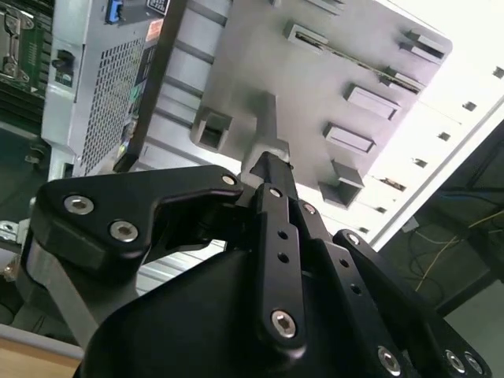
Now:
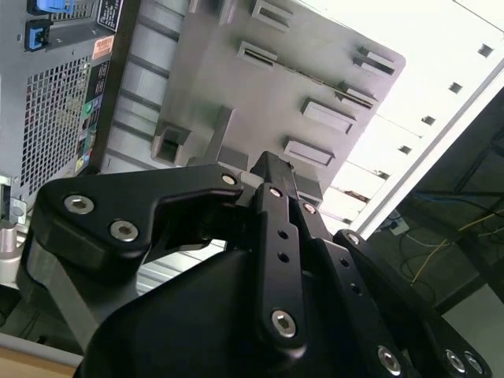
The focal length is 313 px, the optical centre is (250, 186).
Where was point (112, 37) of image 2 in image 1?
[161, 20]
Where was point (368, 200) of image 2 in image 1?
[404, 188]
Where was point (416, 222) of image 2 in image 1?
[426, 219]
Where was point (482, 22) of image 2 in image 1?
out of view
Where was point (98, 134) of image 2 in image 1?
[139, 120]
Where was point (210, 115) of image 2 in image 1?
[252, 101]
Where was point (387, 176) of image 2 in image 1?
[424, 164]
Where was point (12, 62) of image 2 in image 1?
[95, 34]
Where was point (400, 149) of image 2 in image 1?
[439, 136]
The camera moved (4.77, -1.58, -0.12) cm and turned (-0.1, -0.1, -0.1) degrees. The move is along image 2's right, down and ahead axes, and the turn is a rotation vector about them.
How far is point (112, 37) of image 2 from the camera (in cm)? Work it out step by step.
In image 1: (161, 20)
Lens distortion: small
Without the rotation = (161, 20) rotated by (0.1, 0.1, 0.1) degrees = (162, 19)
Shift in x = 162 - 112 = 50 px
Pixels from centre = 162 - 250 = -88 px
Depth = (focal length * move right - pixels from centre * move ahead) / shift = (313 * 4.77 - (-88) * (-0.12)) / 50 = (1493.01 - 10.56) / 50 = 1482.45 / 50 = 29.6 cm
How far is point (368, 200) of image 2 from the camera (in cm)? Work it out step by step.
In image 1: (404, 188)
Lens distortion: small
Without the rotation = (404, 188) rotated by (0.1, 0.1, 0.1) degrees = (405, 188)
Shift in x = 405 - 368 = 37 px
Pixels from centre = 405 - 250 = 155 px
Depth = (focal length * move right - pixels from centre * move ahead) / shift = (313 * 4.77 - 155 * (-0.12)) / 37 = (1493.01 - (-18.6)) / 37 = 1511.61 / 37 = 40.9 cm
